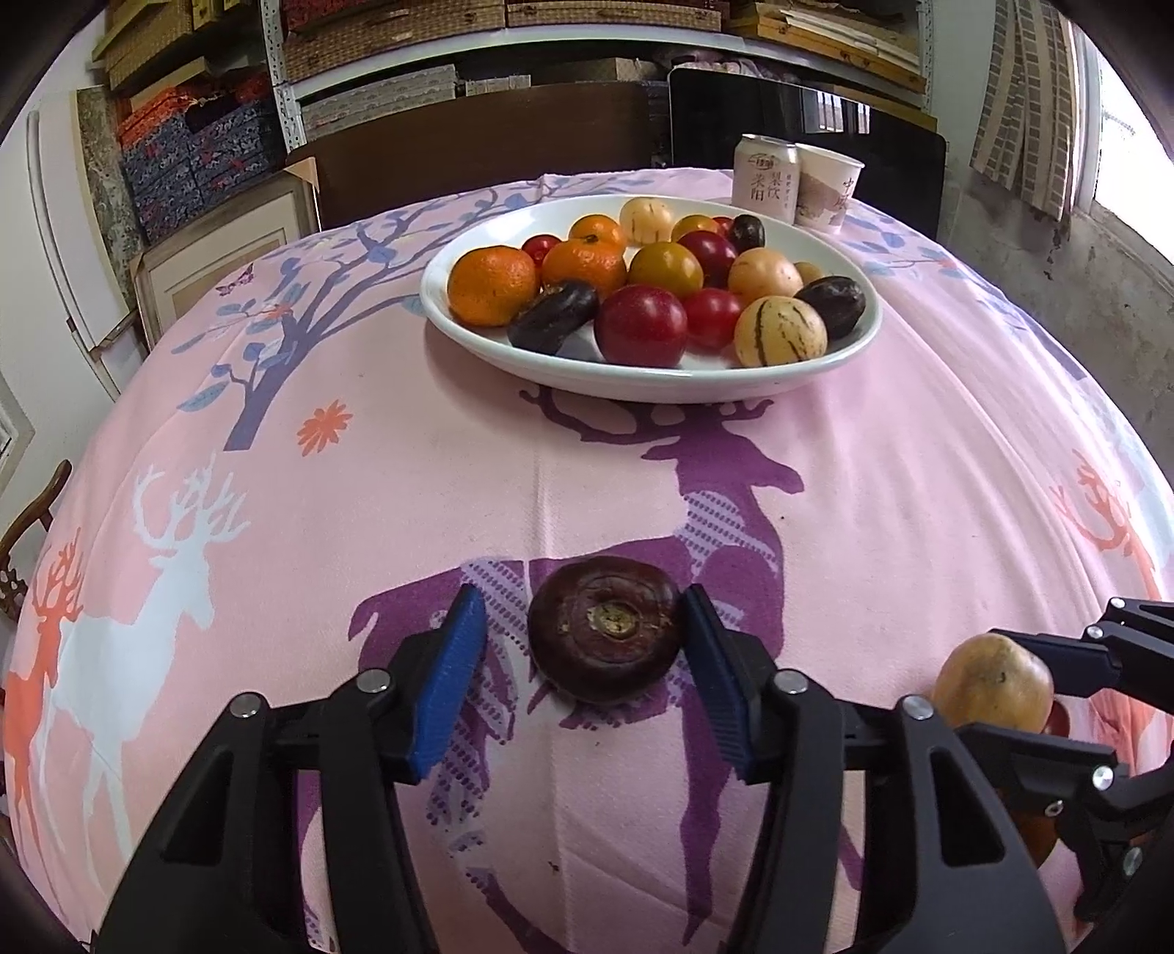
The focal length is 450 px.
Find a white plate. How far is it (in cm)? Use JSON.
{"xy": [703, 379], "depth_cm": 14.3}
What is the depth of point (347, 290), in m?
0.29
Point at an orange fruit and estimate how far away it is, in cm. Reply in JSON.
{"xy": [491, 282], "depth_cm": 19.1}
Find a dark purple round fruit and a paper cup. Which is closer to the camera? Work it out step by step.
Dark purple round fruit: pixel (605, 637), depth ~ 10.6 cm
Paper cup: pixel (829, 177), depth ~ 30.2 cm
Comparison: 10.6 < 30.2
Closer to the camera: dark purple round fruit
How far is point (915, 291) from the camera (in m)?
0.26
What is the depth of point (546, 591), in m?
0.11
